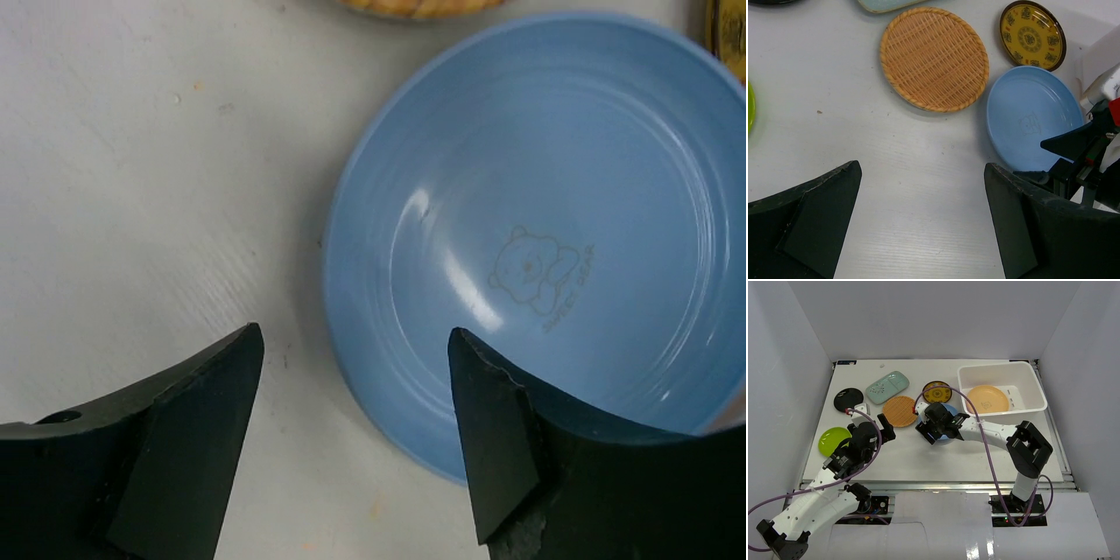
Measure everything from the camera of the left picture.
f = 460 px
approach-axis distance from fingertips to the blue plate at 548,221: 7.2 centimetres.
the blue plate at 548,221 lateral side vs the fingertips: Right.
